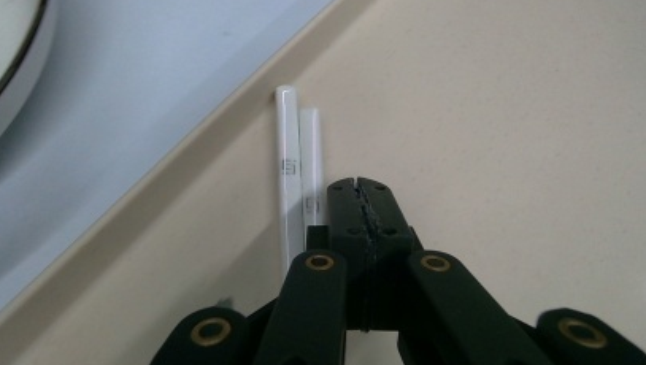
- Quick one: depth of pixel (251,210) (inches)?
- 4.6 inches
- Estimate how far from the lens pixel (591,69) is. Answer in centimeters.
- 15.0 centimeters
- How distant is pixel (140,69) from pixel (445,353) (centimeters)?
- 13.8 centimeters
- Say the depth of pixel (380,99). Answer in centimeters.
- 13.5 centimeters
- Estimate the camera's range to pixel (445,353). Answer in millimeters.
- 53 millimeters
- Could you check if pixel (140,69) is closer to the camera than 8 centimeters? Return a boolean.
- False
